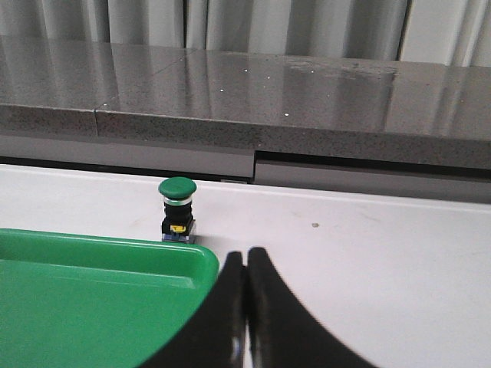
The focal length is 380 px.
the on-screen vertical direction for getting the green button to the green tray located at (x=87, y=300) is down
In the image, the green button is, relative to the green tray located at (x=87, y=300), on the right.
